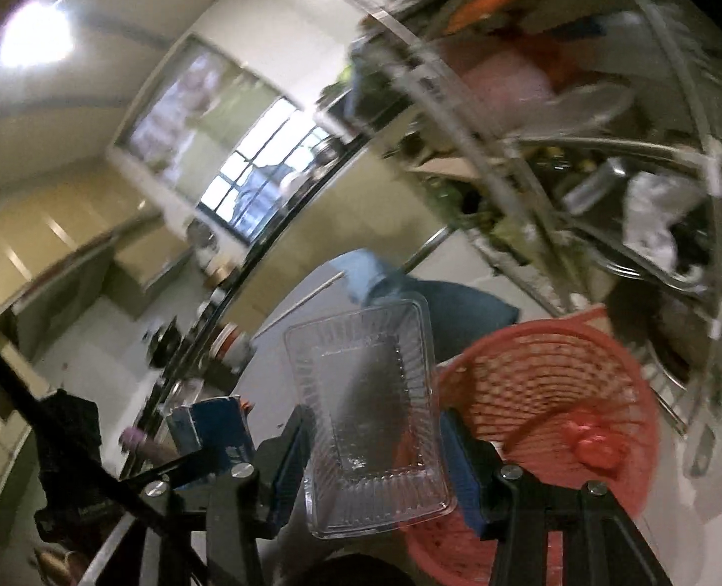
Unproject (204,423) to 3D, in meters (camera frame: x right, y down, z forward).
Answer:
(-0.112, 0.089, 0.182)

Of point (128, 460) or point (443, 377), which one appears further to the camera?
point (128, 460)

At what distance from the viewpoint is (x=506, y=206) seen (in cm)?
46.4

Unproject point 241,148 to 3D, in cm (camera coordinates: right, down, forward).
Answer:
(-97.7, -121.1, 218.0)

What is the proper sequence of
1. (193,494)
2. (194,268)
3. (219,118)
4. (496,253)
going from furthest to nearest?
(194,268), (219,118), (496,253), (193,494)

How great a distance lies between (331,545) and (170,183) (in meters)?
2.718

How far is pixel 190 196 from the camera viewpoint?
2183 millimetres

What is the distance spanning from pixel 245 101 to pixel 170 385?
2.034 meters

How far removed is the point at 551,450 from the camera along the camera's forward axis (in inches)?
9.65

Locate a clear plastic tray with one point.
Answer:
(368, 409)

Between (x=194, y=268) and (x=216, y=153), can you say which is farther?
(x=194, y=268)

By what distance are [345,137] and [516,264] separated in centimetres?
155.0

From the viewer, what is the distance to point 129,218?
67.88 inches

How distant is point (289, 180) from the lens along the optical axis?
1733 millimetres

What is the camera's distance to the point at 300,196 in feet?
5.935

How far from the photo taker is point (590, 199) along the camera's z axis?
39.1 centimetres

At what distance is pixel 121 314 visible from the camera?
5.356ft

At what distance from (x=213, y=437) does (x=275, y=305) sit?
180.9 cm
